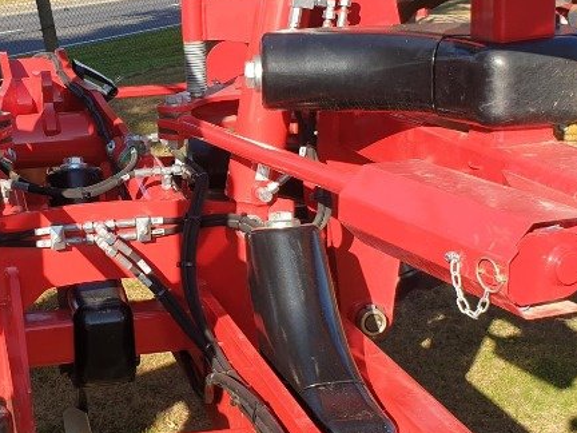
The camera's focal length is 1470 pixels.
what is distance of the black hydraulic hose at (x=194, y=265) to the camera
(Unit: metres) Answer: The range from the camera to the black hydraulic hose at (x=194, y=265) is 2.54 metres.
